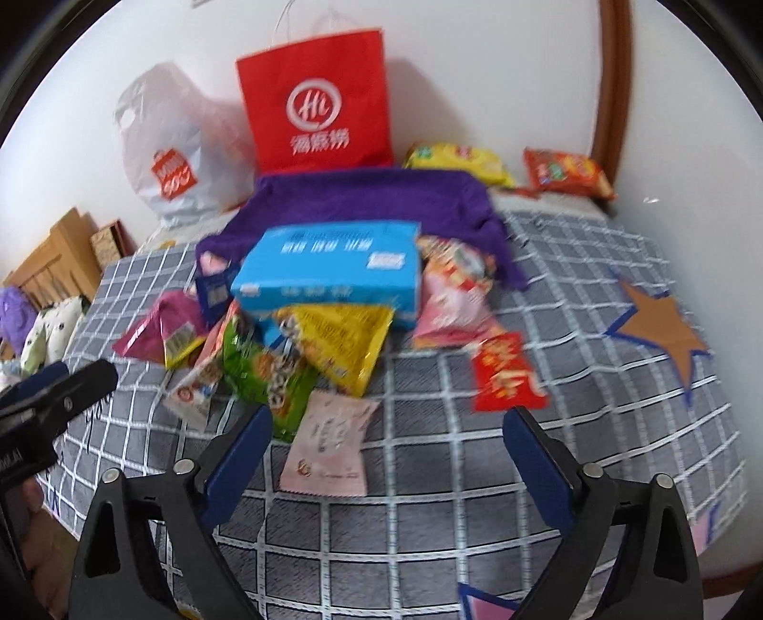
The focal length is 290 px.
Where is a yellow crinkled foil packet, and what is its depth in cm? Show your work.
Position in the image: (340, 338)
Edges: (274, 315), (378, 354)
Size in pixels = √((378 − 274)² + (354 − 315)²) = 111 px
Actual size ≈ 8.1 cm
Distance from the camera = focal length × actual size / size in pixels = 290 × 8.1 / 111 = 21.2 cm
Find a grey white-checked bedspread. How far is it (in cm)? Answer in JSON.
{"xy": [446, 513], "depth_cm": 15.3}
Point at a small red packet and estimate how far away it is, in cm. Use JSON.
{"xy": [504, 377], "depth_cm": 18.9}
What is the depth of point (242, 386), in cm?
18.5
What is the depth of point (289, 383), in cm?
20.0
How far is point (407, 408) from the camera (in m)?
0.20
